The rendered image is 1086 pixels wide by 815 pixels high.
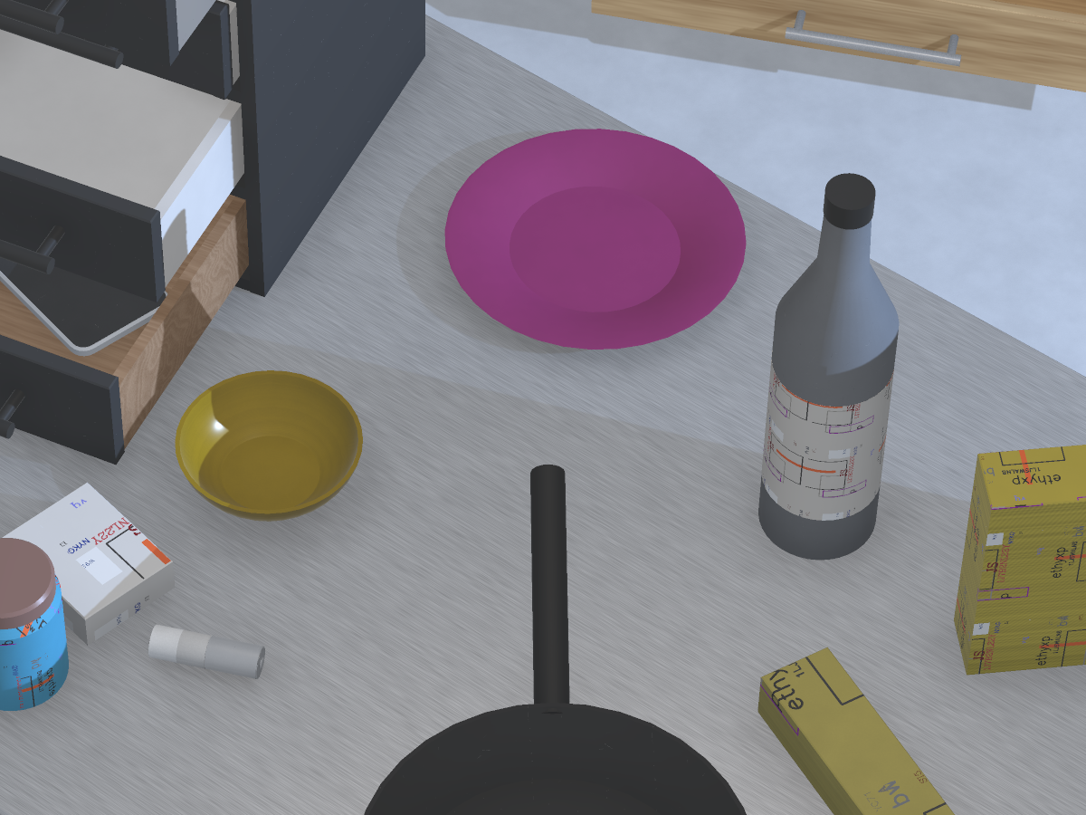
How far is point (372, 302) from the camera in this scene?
292.5 centimetres

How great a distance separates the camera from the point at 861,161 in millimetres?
4270

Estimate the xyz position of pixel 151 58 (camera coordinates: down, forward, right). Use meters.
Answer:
(-0.214, 2.673, -0.240)

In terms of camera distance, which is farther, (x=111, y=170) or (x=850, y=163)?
(x=850, y=163)

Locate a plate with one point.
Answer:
(595, 239)

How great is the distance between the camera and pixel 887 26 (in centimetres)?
415.0

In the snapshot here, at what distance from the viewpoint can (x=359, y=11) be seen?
2916mm

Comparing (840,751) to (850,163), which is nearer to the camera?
(840,751)

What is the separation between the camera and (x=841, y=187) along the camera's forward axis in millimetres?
2586

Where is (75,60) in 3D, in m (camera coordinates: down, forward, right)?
(-0.232, 2.924, -0.313)

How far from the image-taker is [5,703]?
2685 millimetres

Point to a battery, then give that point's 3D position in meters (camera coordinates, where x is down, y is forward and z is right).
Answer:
(206, 651), at (0.151, 2.707, -0.208)

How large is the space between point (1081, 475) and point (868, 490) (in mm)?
177

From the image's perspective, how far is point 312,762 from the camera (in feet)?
8.782

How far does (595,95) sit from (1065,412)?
1.512 m

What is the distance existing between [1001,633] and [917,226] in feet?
5.079

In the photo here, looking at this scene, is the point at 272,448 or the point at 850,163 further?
the point at 850,163

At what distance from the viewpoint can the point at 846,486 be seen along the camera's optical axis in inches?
107.67

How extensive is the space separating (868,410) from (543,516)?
8.38 inches
